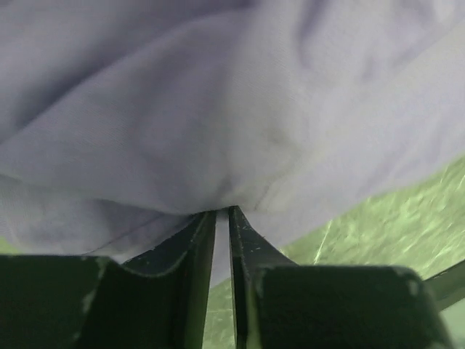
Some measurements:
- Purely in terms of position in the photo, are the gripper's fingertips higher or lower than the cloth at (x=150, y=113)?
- Lower.
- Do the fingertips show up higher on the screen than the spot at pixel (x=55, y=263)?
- Yes.
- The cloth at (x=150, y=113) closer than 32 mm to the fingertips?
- No.
